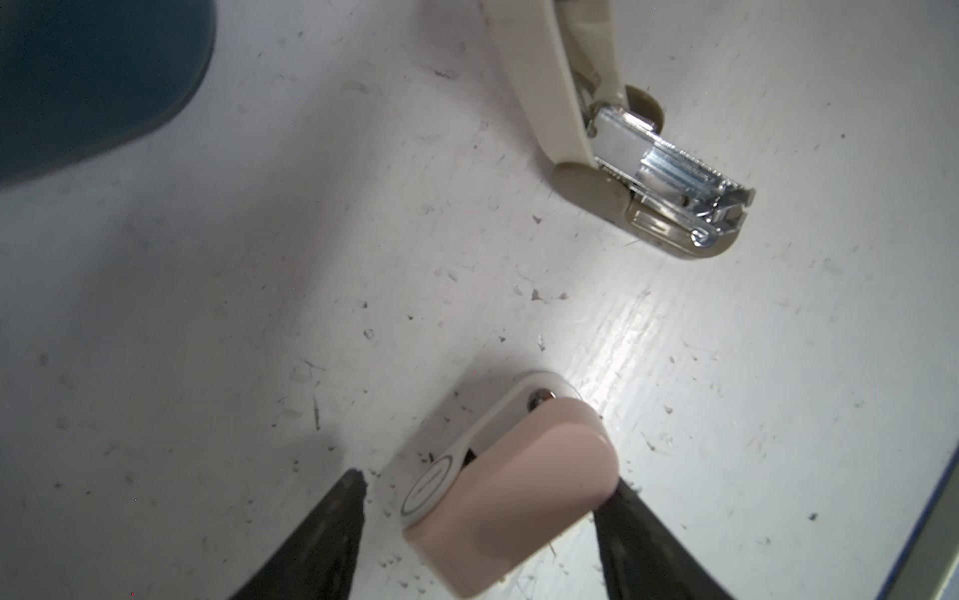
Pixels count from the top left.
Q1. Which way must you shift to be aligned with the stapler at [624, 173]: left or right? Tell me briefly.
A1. Easy: right.

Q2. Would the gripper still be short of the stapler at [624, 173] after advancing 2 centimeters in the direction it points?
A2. Yes

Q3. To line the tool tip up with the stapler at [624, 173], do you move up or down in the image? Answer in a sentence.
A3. Camera frame says up.

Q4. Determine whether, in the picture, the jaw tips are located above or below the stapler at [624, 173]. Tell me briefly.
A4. In the picture, the jaw tips are below the stapler at [624, 173].

